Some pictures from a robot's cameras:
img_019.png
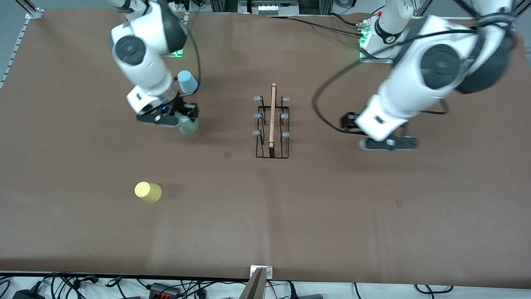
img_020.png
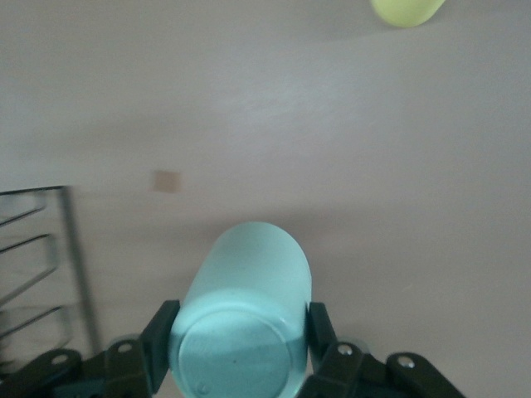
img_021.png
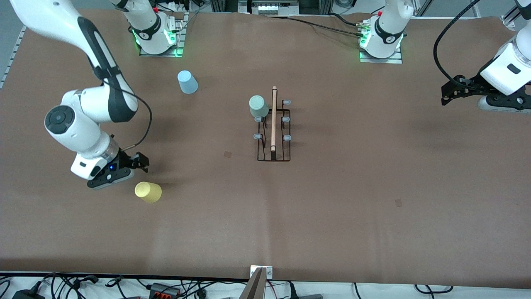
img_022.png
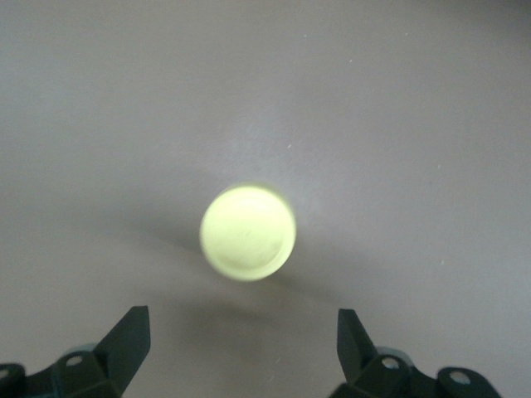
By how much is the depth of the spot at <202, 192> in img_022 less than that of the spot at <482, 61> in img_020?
2.3 in
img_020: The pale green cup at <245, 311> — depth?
4.7 in
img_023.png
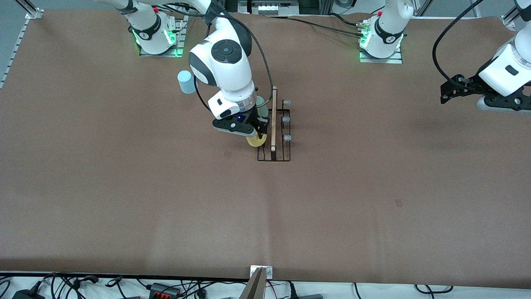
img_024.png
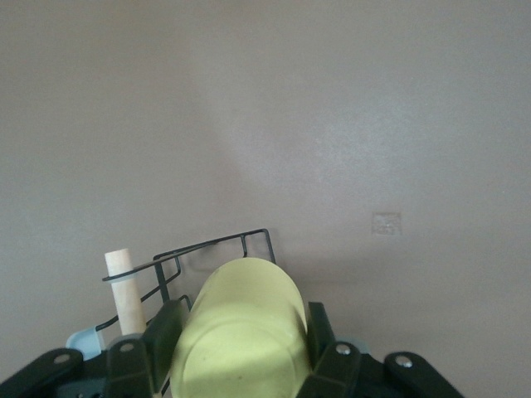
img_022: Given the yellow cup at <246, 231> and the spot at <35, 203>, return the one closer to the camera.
the yellow cup at <246, 231>
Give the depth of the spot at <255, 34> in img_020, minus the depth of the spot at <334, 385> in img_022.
2.6 in
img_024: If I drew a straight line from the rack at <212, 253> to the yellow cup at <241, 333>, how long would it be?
9.5 in
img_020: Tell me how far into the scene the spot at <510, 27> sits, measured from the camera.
12.9 in
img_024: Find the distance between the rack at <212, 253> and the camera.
14.1 in
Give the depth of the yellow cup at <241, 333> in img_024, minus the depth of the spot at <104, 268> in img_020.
-10.0 in
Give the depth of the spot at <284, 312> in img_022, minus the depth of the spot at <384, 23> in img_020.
-2.3 in
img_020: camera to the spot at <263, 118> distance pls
13.7 in
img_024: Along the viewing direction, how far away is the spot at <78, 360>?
4.1 in
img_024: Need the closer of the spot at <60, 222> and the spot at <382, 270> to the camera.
the spot at <382, 270>
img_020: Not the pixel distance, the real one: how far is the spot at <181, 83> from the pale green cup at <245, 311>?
11.5 in
